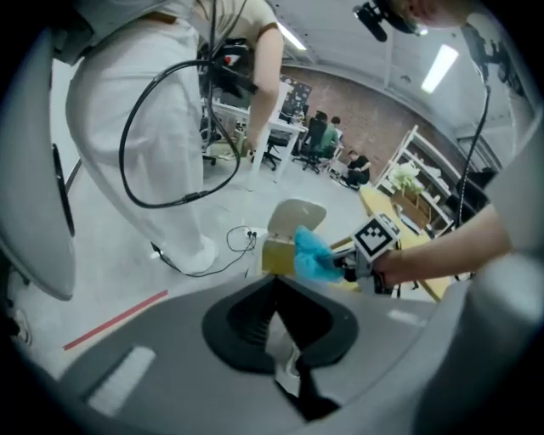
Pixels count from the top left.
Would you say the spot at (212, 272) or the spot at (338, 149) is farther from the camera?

spot at (338, 149)

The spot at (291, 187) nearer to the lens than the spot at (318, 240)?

No.

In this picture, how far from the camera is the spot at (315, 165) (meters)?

2.89

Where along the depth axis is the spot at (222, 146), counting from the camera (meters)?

1.71

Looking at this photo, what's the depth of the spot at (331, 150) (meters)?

2.38

